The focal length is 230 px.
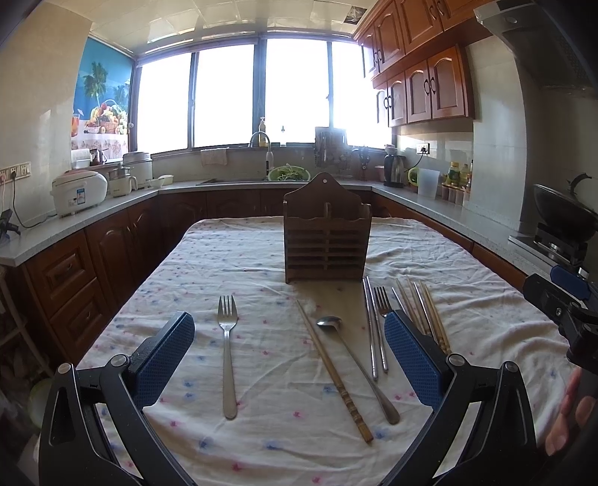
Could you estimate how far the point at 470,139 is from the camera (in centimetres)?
95.6

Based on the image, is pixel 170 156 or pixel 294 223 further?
pixel 170 156

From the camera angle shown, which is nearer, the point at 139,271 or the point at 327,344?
the point at 327,344

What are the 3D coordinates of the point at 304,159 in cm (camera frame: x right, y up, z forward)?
(14.1, 70.9, 181.3)

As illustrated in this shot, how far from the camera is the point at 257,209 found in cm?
142.6

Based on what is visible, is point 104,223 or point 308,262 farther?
point 104,223

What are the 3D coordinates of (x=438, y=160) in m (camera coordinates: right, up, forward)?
(1.087, 0.611, 1.323)

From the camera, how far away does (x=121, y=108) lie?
4.860ft

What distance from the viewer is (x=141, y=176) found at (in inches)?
57.17

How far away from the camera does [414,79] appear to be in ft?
3.39

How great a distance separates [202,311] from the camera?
0.31m

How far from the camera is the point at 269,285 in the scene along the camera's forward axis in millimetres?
386

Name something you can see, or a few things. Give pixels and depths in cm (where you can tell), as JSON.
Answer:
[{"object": "wooden holder", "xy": [327, 239], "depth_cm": 37.2}, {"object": "lone fork", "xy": [228, 351], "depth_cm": 24.4}, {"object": "table", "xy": [262, 464]}]

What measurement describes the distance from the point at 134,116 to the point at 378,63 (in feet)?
7.53

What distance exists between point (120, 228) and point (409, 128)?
2099 millimetres

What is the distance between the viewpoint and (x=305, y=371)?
222mm

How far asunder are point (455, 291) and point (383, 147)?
1.98 metres

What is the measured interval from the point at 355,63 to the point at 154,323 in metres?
2.49
